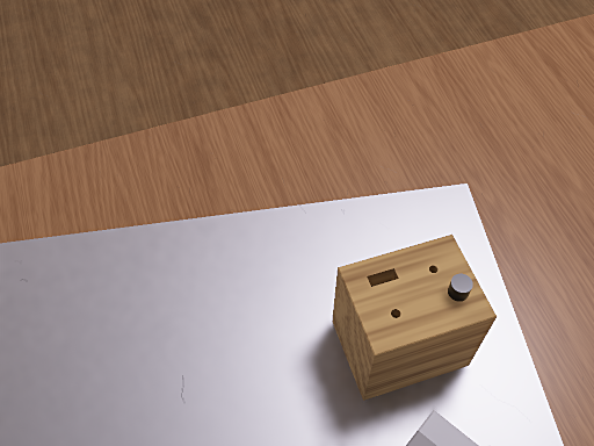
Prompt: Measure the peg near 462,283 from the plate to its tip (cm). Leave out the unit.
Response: 1

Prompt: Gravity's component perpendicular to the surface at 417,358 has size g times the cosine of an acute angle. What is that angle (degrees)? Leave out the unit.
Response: 90

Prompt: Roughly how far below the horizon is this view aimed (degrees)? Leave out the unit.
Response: 57

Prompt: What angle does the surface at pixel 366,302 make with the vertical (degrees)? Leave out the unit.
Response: 90

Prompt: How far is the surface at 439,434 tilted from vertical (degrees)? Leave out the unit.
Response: 90

